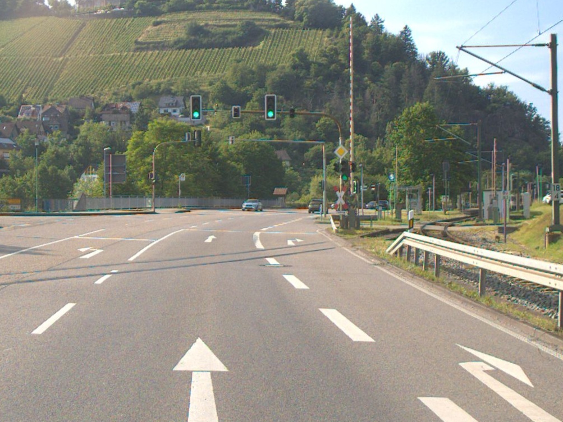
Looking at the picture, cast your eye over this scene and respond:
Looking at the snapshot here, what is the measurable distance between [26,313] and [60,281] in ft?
15.1

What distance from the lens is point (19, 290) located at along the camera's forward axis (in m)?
14.6

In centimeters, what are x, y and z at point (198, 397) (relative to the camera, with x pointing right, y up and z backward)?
(-66, -141, -719)

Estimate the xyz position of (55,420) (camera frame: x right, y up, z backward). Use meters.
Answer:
(-1.60, -1.41, -6.32)

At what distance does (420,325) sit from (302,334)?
198 centimetres

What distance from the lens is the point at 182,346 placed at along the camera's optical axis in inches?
376

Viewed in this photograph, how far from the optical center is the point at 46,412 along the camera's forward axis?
6516 mm

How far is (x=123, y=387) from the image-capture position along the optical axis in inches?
295

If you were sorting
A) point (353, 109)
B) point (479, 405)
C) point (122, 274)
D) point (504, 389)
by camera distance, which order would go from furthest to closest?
point (353, 109) → point (122, 274) → point (504, 389) → point (479, 405)

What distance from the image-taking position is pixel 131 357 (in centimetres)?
895

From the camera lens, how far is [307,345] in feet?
33.1

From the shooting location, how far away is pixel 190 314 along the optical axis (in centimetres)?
1212

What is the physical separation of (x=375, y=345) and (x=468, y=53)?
26330 mm

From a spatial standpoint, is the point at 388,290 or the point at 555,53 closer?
the point at 388,290

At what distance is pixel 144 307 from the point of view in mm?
12892

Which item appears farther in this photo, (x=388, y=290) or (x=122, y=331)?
(x=388, y=290)

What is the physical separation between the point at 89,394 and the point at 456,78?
29550 millimetres

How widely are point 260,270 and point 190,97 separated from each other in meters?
30.2

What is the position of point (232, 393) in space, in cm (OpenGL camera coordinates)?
(-40, -142, -740)

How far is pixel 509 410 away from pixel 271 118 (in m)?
42.8

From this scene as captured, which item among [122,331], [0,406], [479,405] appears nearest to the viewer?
[0,406]

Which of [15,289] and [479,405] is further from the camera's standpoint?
[15,289]

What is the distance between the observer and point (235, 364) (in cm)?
873
